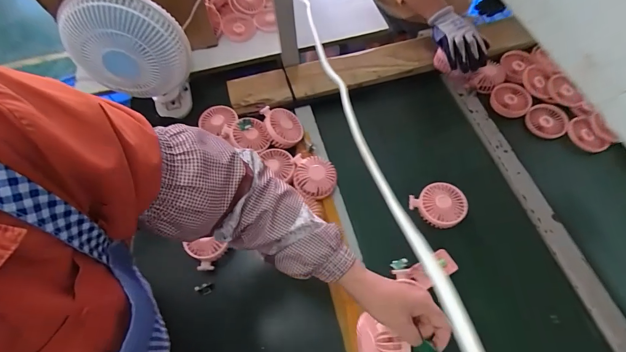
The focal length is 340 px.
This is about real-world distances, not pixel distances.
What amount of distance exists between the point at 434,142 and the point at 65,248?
0.936 m

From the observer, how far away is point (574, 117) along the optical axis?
81.8cm

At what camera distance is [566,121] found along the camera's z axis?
804 millimetres

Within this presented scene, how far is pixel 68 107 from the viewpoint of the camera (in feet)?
0.727

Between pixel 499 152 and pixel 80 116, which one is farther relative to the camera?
pixel 499 152

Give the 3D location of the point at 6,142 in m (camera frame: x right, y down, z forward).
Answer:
(-0.171, -0.019, 0.190)

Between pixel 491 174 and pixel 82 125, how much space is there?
848mm

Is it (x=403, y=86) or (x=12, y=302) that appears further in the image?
(x=403, y=86)

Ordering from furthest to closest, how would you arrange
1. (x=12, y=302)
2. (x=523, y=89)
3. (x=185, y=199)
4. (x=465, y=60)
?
(x=523, y=89) > (x=465, y=60) > (x=185, y=199) > (x=12, y=302)

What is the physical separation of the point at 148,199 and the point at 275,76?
64.1cm

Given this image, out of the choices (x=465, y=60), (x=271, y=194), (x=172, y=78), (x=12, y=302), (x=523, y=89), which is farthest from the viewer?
(x=523, y=89)

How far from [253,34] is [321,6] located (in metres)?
0.277

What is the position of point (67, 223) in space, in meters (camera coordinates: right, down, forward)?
(-0.164, 0.032, 0.226)

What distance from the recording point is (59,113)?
0.707 feet

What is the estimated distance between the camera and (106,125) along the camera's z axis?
24.1 cm

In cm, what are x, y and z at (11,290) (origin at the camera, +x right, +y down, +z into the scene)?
(-16.8, 6.4, 18.9)

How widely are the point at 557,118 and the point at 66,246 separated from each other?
966mm

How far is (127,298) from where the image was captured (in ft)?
0.894

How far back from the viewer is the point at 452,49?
77.3 cm

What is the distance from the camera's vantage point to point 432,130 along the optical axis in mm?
968

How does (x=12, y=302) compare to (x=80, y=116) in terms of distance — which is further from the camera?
(x=80, y=116)

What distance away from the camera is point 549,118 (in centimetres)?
81.6

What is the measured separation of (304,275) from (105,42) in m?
0.517
